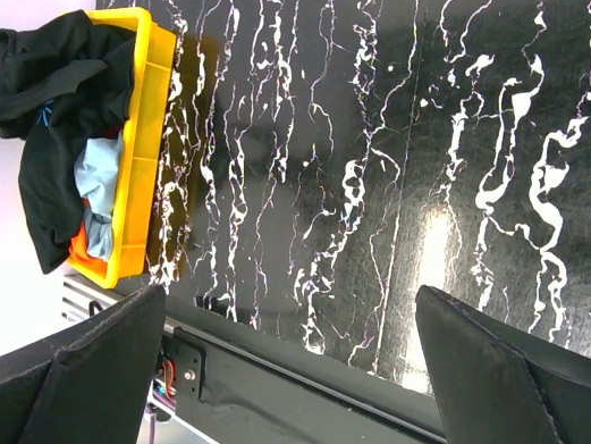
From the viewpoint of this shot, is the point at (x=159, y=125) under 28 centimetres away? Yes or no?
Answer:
No.
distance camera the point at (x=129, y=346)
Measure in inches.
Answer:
Around 4.6 inches.
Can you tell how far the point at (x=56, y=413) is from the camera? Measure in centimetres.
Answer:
Around 8.1 centimetres.
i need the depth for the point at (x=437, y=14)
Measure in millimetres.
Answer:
Around 388 millimetres.
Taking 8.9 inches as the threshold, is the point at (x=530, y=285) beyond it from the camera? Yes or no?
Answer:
Yes.
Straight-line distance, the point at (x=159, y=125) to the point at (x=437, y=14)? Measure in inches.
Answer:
Around 15.5 inches.
